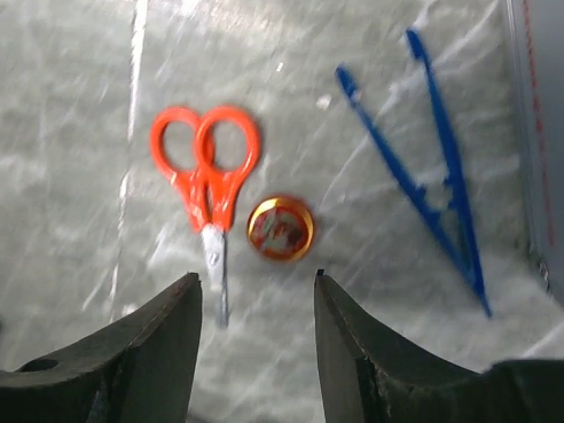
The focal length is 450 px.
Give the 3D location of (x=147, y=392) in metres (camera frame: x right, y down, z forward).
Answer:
(-0.026, 0.035, 0.086)

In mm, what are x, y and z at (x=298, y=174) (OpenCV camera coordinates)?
(6, -14, 169)

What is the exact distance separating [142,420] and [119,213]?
0.114 m

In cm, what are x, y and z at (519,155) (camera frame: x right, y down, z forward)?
(8.2, -1.9, 15.7)

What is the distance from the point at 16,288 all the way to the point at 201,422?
0.106 meters

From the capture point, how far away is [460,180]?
6.27 inches

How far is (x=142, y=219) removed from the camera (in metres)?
0.182

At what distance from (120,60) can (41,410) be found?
0.469 feet

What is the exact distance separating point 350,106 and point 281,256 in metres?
0.060

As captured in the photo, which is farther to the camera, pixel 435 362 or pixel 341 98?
pixel 341 98

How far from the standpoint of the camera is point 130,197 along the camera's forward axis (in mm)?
180

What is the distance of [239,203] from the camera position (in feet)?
0.574

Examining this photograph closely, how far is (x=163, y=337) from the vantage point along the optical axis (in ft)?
0.320

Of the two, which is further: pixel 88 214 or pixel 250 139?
pixel 88 214

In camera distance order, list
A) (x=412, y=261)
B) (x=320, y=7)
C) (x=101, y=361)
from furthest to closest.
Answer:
(x=412, y=261) → (x=320, y=7) → (x=101, y=361)

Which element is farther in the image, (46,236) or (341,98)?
(46,236)

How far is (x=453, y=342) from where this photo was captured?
0.182 meters

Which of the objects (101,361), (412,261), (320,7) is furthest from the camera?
(412,261)

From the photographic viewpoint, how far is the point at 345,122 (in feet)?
0.528

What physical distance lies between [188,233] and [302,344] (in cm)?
6.7

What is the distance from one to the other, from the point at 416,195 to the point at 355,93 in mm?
42

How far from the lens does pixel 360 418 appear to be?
0.226 feet

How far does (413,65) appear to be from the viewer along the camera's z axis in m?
0.153
